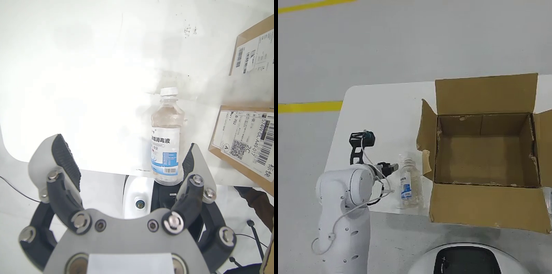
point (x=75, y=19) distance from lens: 21 centimeters.
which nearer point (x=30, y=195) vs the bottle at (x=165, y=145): The bottle at (x=165, y=145).
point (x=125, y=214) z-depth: 69 centimeters.
